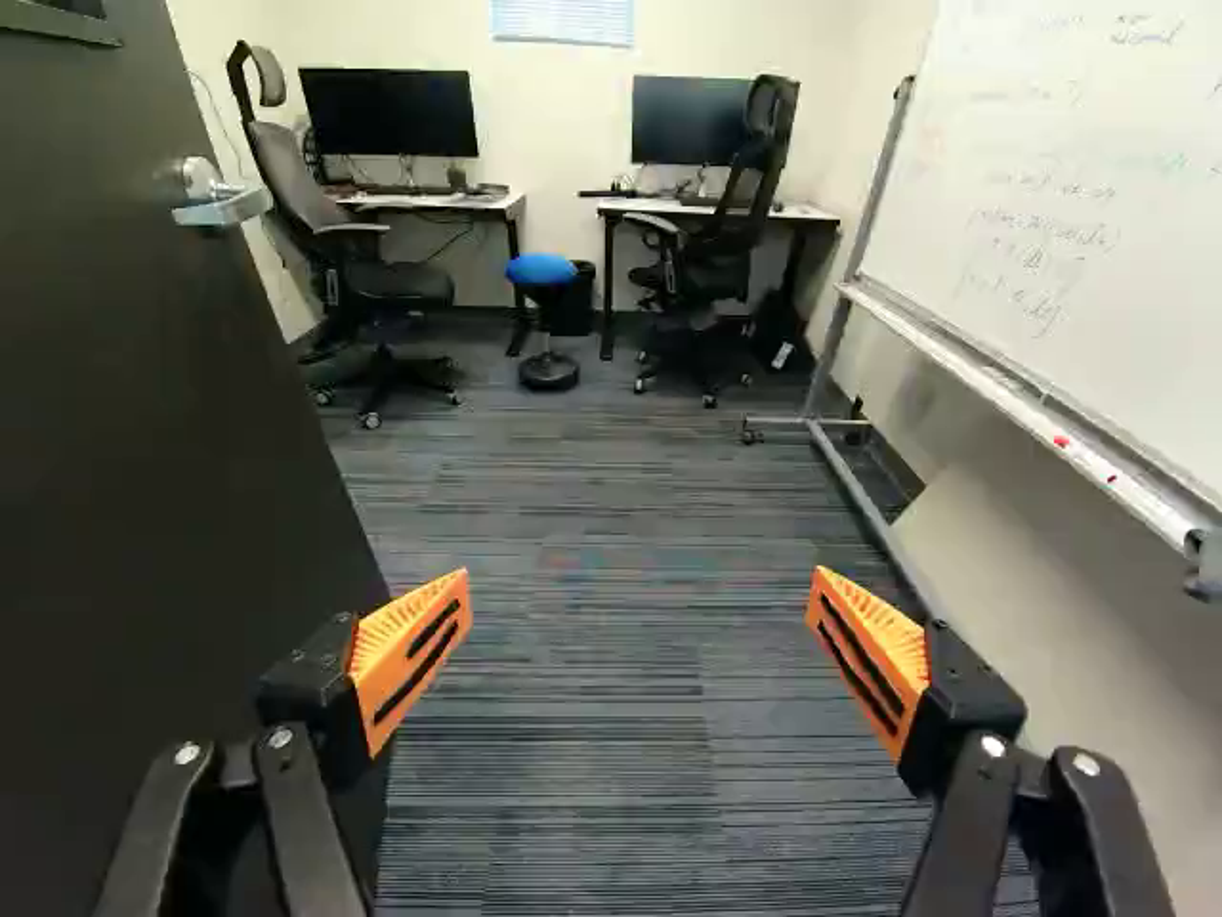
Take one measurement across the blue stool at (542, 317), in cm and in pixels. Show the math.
Real size ~ 60.3 cm
Edge pixels: (541, 254), (544, 388)
Size in pixels = sqrt((544 - 541)**2 + (388 - 254)**2) = 134 px
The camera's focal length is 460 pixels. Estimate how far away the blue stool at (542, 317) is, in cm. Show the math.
Depth = focal length * real size / size in pixels = 460 * 60.3 / 134 = 207.0 cm
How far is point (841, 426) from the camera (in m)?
1.983
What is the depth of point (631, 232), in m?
2.793
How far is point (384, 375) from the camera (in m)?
2.137
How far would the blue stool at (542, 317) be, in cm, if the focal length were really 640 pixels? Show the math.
Depth = focal length * real size / size in pixels = 640 * 60.3 / 134 = 288.0 cm
